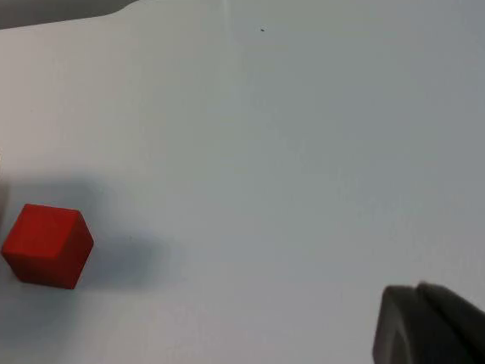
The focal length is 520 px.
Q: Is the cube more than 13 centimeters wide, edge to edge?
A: No
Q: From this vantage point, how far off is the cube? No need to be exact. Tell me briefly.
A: Measured from the camera, the cube is 41 centimeters away.
